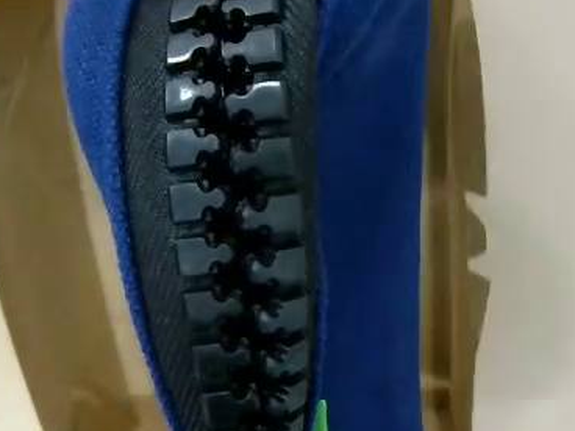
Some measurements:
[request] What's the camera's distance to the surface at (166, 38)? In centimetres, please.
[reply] 6.4 centimetres
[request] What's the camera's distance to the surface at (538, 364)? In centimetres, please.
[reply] 27.7 centimetres
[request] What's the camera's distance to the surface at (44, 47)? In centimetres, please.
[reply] 23.4 centimetres
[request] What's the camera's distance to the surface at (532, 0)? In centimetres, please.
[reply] 23.6 centimetres
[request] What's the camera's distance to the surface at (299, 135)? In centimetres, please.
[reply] 6.5 centimetres
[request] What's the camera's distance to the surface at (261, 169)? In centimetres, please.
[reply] 6.5 centimetres
